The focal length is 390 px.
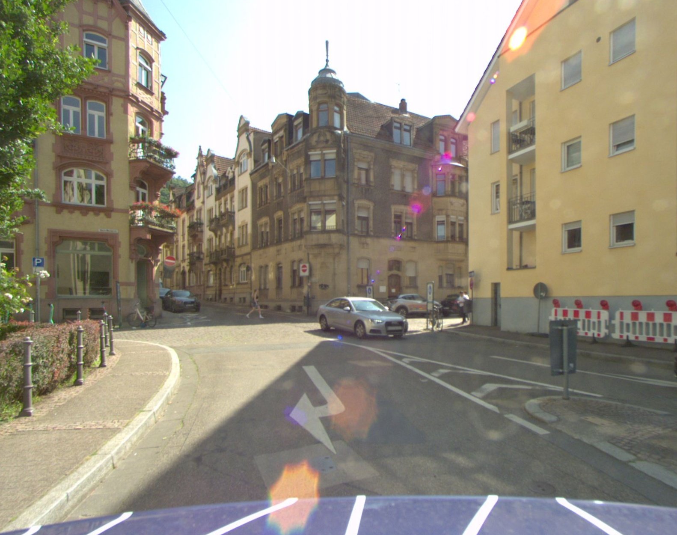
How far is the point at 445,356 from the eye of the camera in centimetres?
1013

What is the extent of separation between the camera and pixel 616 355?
9809mm

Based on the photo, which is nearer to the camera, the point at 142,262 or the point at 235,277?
the point at 142,262

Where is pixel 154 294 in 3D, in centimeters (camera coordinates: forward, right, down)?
(2214, -1007, 157)

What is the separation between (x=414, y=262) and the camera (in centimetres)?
2861

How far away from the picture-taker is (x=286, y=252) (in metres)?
29.6

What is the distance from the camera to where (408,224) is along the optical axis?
1137 inches

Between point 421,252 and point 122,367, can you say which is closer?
point 122,367

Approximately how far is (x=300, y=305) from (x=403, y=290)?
24.5 ft

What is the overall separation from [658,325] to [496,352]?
419cm

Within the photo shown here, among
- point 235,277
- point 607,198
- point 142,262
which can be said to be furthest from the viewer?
point 235,277

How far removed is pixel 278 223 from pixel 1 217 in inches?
967

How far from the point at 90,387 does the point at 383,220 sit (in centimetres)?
2269

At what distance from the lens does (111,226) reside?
20604mm

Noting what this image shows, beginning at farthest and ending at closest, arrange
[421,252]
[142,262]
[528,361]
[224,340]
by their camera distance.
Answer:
1. [421,252]
2. [142,262]
3. [224,340]
4. [528,361]

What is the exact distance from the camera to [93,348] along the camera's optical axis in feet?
23.5

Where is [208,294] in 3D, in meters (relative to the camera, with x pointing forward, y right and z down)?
(45.12, -14.60, 3.21)

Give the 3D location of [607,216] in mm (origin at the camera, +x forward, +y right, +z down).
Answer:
(11543, 8225, -1545)

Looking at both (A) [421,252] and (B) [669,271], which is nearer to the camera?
(B) [669,271]

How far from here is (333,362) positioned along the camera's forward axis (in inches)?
378

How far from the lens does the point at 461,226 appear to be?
29.9 metres

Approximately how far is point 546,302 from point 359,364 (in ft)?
26.4

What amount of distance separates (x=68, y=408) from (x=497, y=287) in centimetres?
1642
